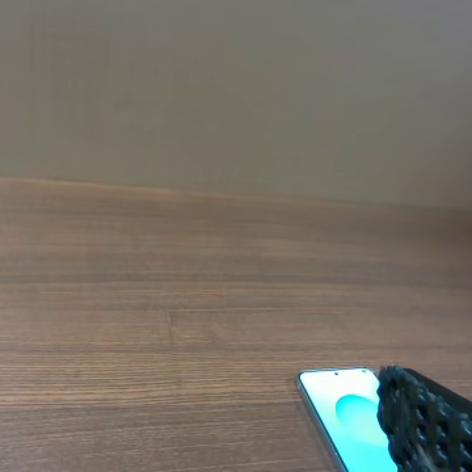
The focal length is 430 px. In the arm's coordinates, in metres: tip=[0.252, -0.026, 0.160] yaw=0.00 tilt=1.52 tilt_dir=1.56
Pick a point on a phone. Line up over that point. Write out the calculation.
Phone: pixel (338, 391)
Spot straight below the gripper: below the picture
Gap right in the picture ≈ 0.139 m
Gap up in the picture ≈ 0.158 m
Picture right, in the arm's axes = (cos(yaw), sin(yaw)) = (cos(0.00), sin(0.00)) = (1.000, 0.000)
Picture up, in the arm's axes = (-sin(yaw), cos(yaw)) = (0.000, 1.000)
Move = gap right × picture right + gap up × picture up = 0.139 × (1.000, 0.000) + 0.158 × (0.000, 1.000) = (0.139, 0.158) m
Goal = tip + move = (0.252, -0.026) + (0.139, 0.158) = (0.391, 0.132) m
Length of the move = √(0.139² + 0.158²) = 0.210 m
Lined up before the move (within 0.02 m)? 0.210 ≥ 0.02, so no
